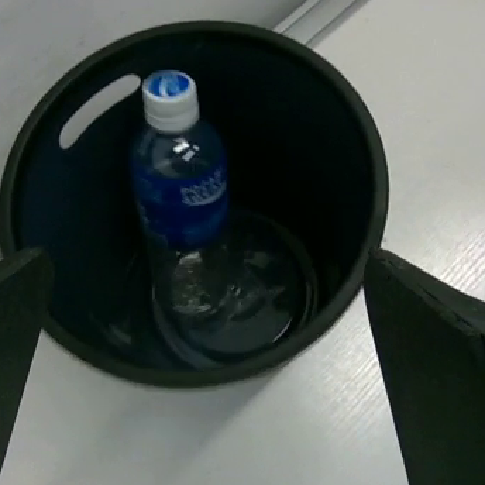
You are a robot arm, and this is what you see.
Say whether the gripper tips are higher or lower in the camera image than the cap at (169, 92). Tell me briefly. In the camera image, the gripper tips appear lower than the cap at (169, 92).
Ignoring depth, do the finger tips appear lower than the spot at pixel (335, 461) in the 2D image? No.
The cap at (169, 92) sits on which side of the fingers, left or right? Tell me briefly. Hmm, left.
